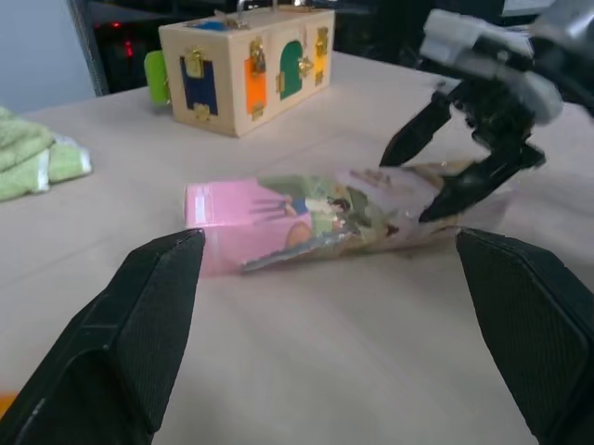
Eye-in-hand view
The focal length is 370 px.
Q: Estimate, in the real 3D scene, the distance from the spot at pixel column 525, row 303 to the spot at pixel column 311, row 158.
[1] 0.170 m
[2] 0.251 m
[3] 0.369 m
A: [3] 0.369 m
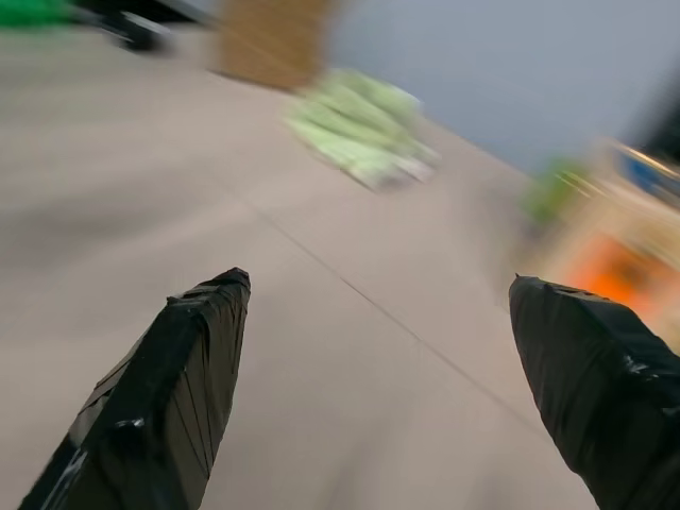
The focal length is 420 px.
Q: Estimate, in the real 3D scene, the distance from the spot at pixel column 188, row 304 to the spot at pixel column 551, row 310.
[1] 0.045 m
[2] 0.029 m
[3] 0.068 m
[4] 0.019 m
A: [3] 0.068 m
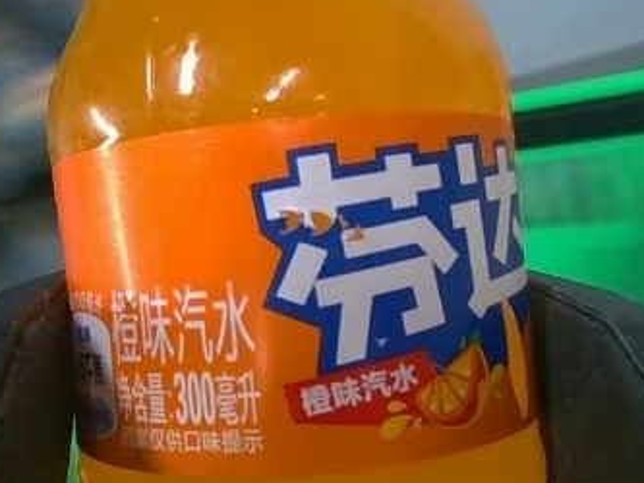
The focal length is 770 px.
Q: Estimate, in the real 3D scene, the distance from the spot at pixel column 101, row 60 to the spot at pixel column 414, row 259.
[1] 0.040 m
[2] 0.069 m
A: [1] 0.040 m
